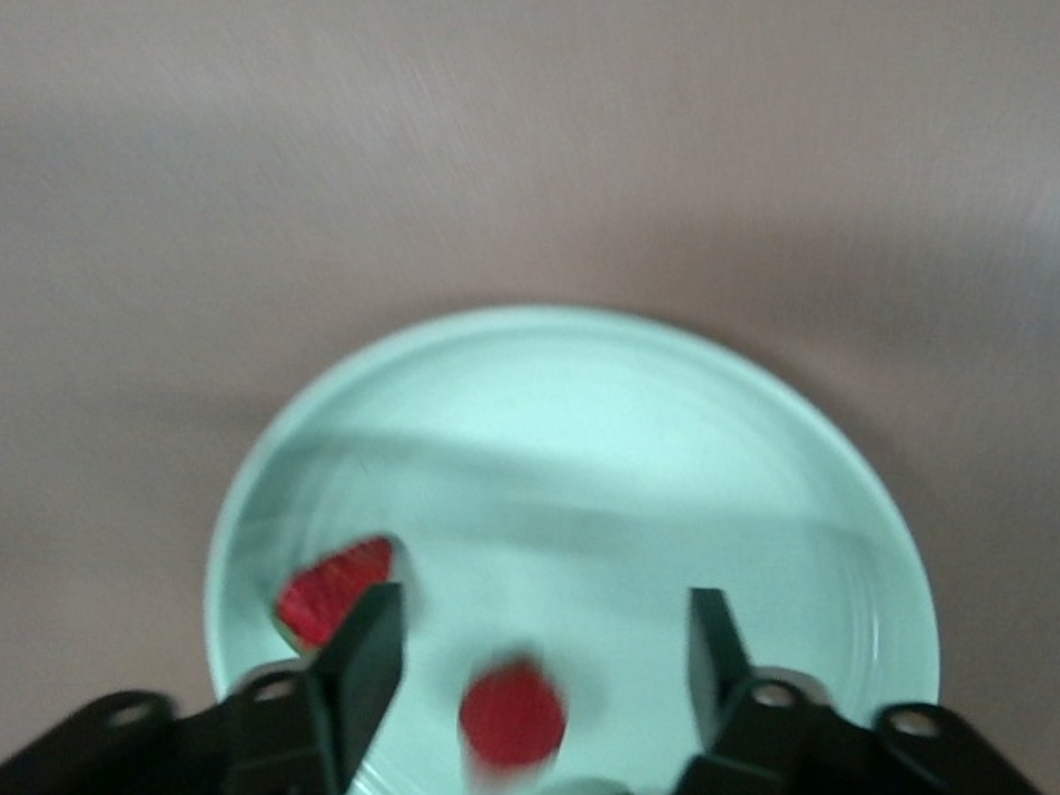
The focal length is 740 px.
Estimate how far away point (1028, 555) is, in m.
0.207
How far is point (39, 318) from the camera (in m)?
0.224
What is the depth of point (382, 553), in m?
0.219
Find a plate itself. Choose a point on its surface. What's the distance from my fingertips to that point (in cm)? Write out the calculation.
Where the fingertips would meet: at (544, 647), depth ~ 16.4 cm
Plate itself: at (573, 465), depth ~ 21.1 cm
Ahead = object depth - fingertip depth = 21.1 - 16.4 = 4.7 cm
Right of the fingertips ~ 0.6 cm
Down from the fingertips ~ -3.4 cm
Distance = sqrt(ahead**2 + right**2 + down**2) = sqrt(4.7**2 + 0.6**2 + (-3.4)**2) = 5.8 cm
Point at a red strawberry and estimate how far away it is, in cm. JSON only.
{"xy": [319, 597], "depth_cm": 20.3}
